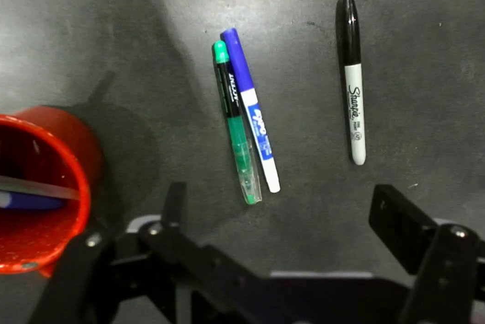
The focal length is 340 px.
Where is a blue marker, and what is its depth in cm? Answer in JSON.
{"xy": [229, 35], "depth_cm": 24.6}
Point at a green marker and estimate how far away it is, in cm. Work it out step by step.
Location: (225, 74)
Edge pixels: (218, 41), (254, 203)
Size in the image = sqrt((254 - 218)^2 + (203 - 41)^2) = 166 px
Physical size: about 13.2 cm
Distance from the camera = focal length * physical size / size in the image = 340 * 13.2 / 166 = 27.0 cm
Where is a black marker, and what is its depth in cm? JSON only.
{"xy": [353, 79], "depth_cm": 26.5}
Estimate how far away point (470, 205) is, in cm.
33.2
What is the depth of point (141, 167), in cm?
27.0
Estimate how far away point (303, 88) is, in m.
0.27
